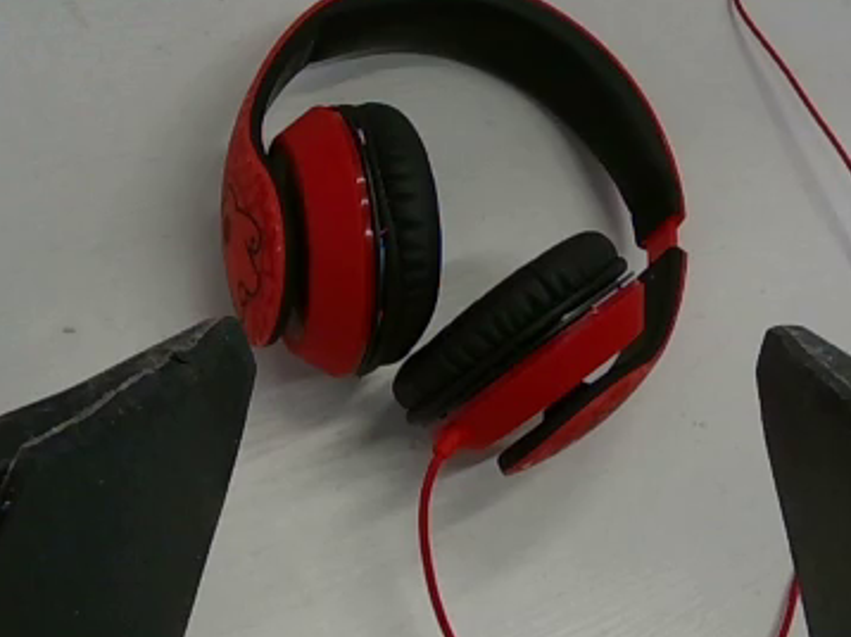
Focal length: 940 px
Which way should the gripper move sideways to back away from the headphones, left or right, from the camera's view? Right.
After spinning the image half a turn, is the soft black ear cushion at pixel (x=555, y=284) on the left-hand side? Yes.
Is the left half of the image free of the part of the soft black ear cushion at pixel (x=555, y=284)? Yes.
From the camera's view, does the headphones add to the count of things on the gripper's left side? Yes.
